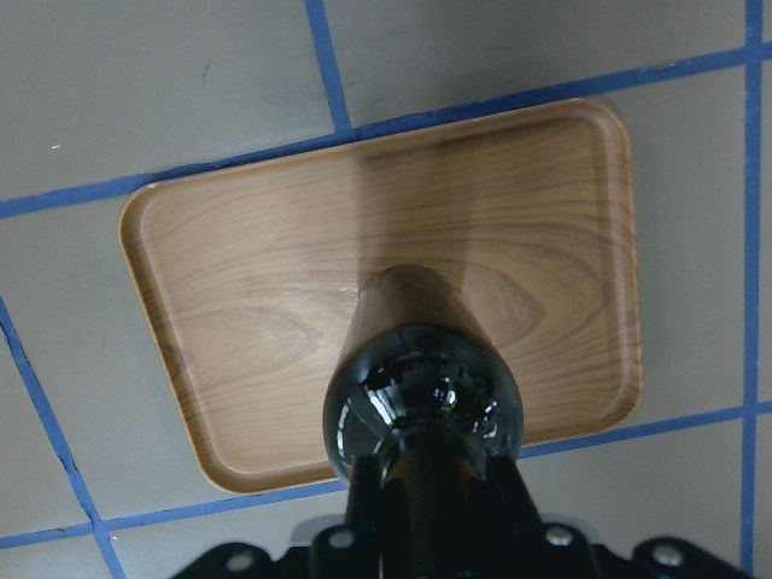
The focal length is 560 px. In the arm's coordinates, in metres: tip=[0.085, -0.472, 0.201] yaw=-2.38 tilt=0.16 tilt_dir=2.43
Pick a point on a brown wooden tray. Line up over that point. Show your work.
Brown wooden tray: pixel (250, 256)
Spot straight below the gripper: (404, 291)
Offset right in the image ≈ -0.097 m
Offset up in the image ≈ 0.026 m
Image right, in the arm's axes = (cos(yaw), sin(yaw)) = (cos(-2.38), sin(-2.38)) = (-0.724, -0.690)
Image up, in the arm's axes = (-sin(yaw), cos(yaw)) = (0.690, -0.724)
Move = offset right · image right + offset up · image up = -0.097 · (-0.724, -0.690) + 0.026 · (0.690, -0.724) = (0.088, 0.048) m
Target = tip + move = (0.085, -0.472) + (0.088, 0.048) = (0.173, -0.424) m
Distance to move = √(0.088² + 0.048²) = 0.100 m
Lined up before the move (within 0.02 m)? 0.100 ≥ 0.02, so no
